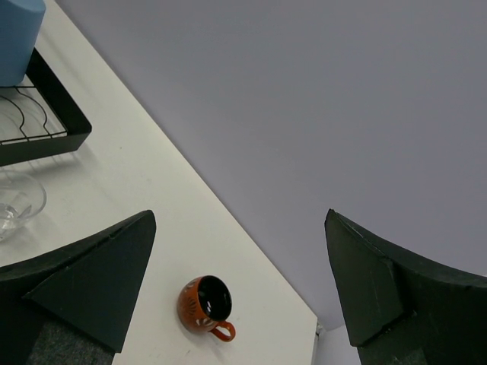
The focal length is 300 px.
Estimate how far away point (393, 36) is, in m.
0.501
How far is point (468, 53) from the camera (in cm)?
47.6
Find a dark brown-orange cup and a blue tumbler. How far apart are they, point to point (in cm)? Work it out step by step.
Dark brown-orange cup: at (207, 293), depth ≈ 50.6 cm
Blue tumbler: at (20, 15), depth ≈ 37.7 cm
Offset across the image ≈ 45.6 cm
Depth offset = 50.6 - 37.7 = 12.9 cm
Total distance = sqrt(offset across the image^2 + depth offset^2) = sqrt(45.6^2 + 12.9^2) = 47.4 cm
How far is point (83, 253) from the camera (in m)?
0.091
